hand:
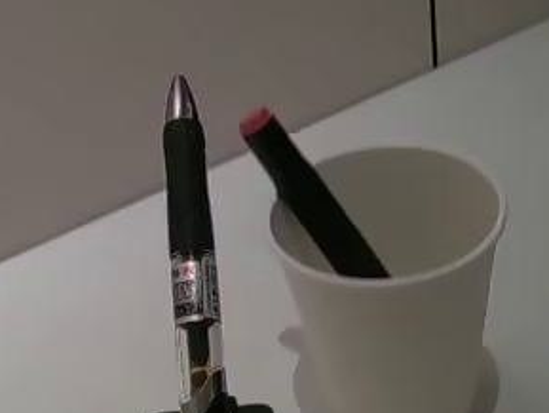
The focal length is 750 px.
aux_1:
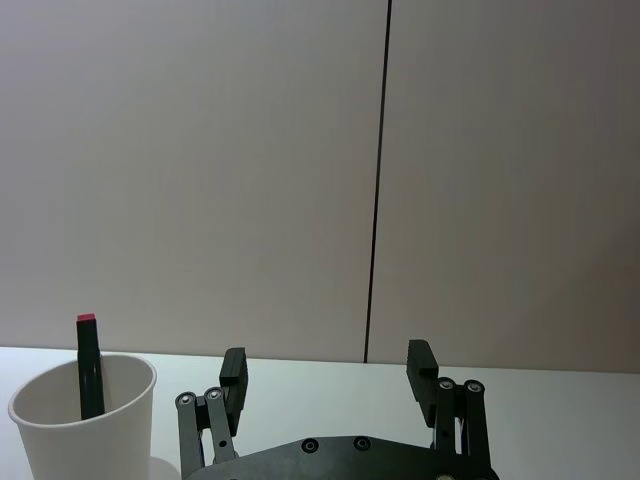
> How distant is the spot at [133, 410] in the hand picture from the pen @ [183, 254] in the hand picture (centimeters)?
approx. 21.2 cm
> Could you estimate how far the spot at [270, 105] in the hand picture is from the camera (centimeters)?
approx. 54.4 cm
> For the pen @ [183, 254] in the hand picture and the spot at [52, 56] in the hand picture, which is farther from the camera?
the spot at [52, 56] in the hand picture
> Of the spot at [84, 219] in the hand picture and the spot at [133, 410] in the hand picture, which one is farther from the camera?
the spot at [84, 219] in the hand picture
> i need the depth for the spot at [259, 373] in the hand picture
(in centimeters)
approx. 37.7 cm
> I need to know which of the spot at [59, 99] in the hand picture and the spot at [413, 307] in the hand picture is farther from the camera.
the spot at [59, 99] in the hand picture
